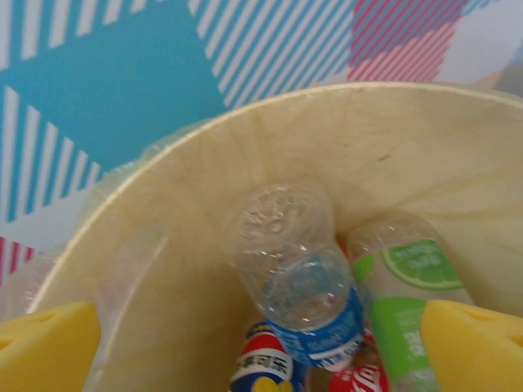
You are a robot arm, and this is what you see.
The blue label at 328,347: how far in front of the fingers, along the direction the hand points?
Roughly 6.7 centimeters.

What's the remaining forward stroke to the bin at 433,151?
9.5 centimeters or so.

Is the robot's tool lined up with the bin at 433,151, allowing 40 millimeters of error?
nope

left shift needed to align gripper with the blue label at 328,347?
nope

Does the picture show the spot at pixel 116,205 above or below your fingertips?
In the picture, the spot at pixel 116,205 is above the fingertips.

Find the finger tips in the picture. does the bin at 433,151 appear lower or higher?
The bin at 433,151 is higher in the picture.

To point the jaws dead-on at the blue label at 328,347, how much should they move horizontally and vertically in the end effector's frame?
The gripper should go 4.3 centimeters right and 9.6 centimeters down.

